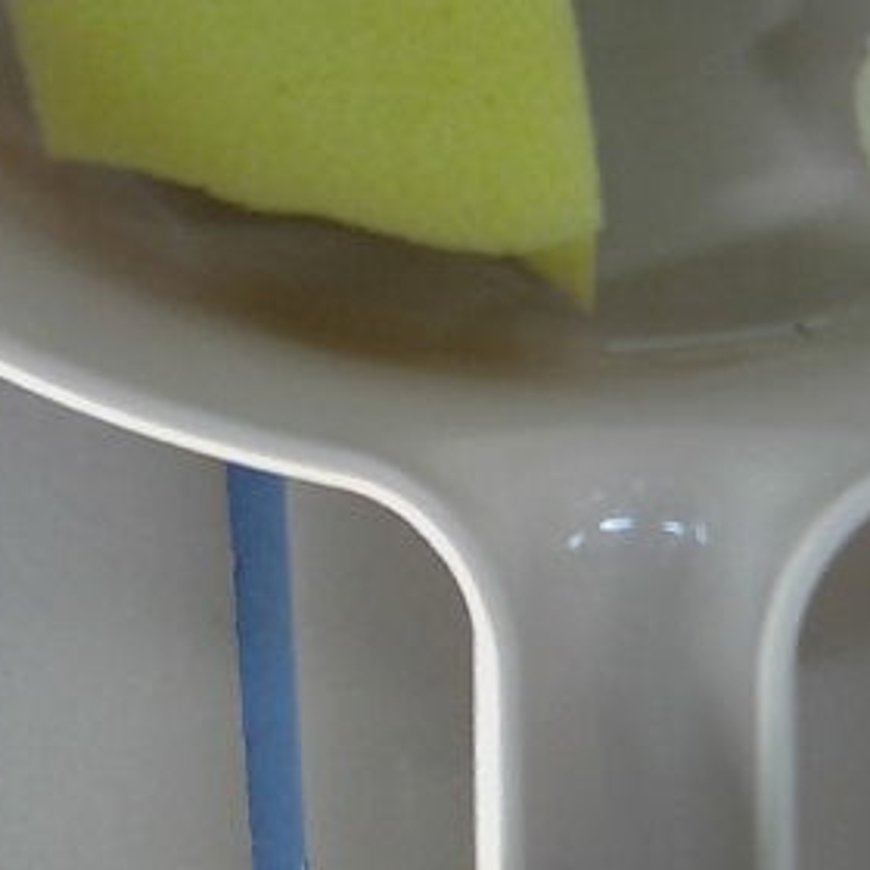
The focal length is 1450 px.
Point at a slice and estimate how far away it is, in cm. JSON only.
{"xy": [365, 63], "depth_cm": 17.4}
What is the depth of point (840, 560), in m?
0.227
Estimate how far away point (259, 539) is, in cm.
23.9
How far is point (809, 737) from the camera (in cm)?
23.4
